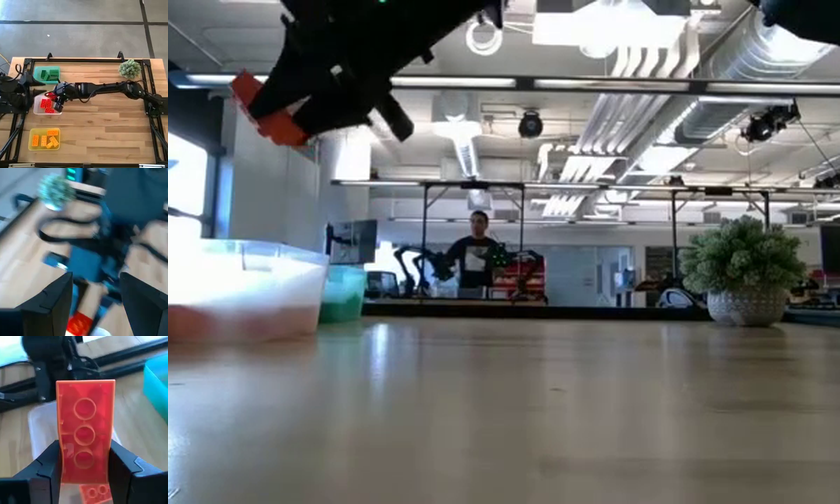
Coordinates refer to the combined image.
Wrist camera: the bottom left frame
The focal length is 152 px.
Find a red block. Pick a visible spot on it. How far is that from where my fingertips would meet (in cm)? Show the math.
Where the fingertips would meet: pixel (81, 446), depth ≈ 10.9 cm
Red block: pixel (85, 416), depth ≈ 8.4 cm
Ahead = object depth - fingertip depth = 8.4 - 10.9 = -2.5 cm
Right of the fingertips ≈ 0.0 cm
Down from the fingertips ≈ -2.1 cm
Distance = √(ahead² + right² + down²) = √((-2.5)² + 0.0² + (-2.1)²) = 3.3 cm
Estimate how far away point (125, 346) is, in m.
0.415
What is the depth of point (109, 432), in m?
0.085
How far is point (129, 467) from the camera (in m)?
0.065
